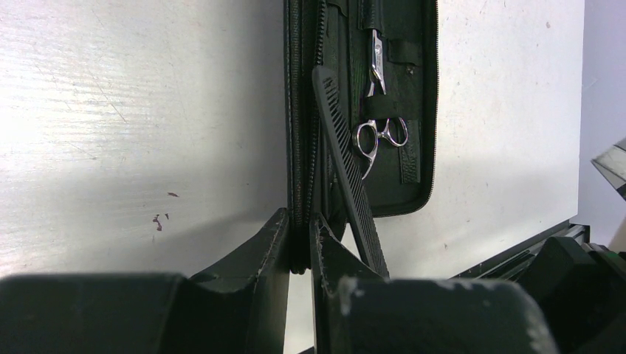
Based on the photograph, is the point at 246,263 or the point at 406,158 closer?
the point at 246,263

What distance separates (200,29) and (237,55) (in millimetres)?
24

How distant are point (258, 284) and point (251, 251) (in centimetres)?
2.4

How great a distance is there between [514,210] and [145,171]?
0.457 metres

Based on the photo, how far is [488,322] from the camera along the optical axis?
1.19 inches

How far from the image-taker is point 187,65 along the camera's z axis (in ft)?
0.558

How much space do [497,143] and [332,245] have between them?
37.5cm

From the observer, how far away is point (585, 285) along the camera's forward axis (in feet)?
0.478

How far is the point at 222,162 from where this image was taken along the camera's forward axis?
0.184 metres

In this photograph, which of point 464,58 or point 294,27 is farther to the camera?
point 464,58

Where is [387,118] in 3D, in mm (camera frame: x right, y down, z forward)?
(59, -48, 245)

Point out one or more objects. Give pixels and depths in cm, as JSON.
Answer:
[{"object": "silver scissors", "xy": [376, 74], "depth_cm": 23.4}, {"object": "open zip case", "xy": [413, 96], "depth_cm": 26.6}]

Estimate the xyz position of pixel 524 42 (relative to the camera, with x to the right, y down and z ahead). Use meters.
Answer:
(0.291, -0.190, 0.431)

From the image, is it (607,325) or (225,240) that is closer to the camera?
(607,325)

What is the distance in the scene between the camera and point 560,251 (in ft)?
0.494

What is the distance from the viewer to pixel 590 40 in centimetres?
59.5

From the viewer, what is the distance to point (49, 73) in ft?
0.445

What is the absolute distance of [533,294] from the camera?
0.519ft
